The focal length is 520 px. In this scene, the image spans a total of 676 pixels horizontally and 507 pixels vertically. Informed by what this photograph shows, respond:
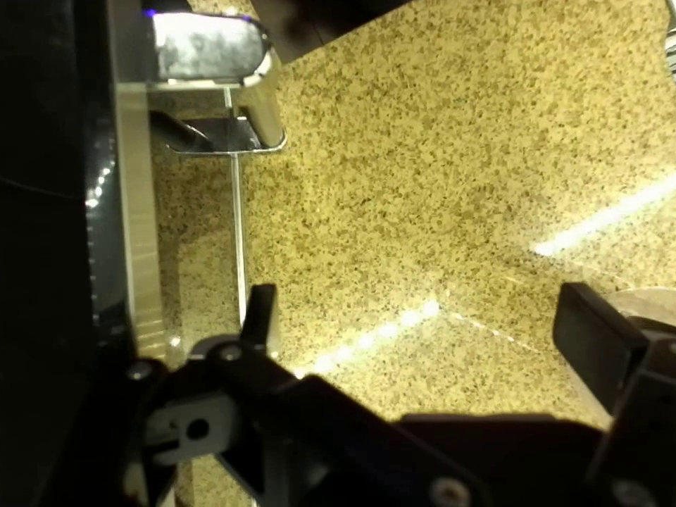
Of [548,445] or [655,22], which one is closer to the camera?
[548,445]

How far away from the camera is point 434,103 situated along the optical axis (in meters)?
0.409

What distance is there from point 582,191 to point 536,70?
0.104 m

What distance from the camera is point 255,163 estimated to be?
0.403 metres

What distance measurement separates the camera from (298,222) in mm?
409

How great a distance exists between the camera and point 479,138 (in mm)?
415

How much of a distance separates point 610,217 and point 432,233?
148 mm

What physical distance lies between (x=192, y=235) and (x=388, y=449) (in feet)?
1.146

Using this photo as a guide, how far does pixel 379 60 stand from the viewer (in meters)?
0.403

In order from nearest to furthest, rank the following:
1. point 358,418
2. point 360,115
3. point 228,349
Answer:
point 358,418
point 228,349
point 360,115

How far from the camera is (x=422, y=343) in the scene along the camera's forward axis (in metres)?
0.427

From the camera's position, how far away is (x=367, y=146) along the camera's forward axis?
408 mm

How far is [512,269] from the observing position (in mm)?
427

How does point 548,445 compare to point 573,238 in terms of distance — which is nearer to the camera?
point 548,445

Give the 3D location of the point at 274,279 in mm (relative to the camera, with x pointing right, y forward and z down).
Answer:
(-51, 412, 21)

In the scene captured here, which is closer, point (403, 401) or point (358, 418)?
point (358, 418)

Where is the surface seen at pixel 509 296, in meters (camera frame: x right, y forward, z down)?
(0.141, 0.429, 0.036)

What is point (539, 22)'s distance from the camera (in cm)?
41.0

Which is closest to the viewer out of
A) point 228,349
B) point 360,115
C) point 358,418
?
point 358,418

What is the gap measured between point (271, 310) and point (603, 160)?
380mm

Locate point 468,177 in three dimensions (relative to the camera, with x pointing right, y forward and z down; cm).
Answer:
(10.4, 41.7, -6.1)

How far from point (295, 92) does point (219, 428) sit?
0.329 metres

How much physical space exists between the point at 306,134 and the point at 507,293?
209 millimetres
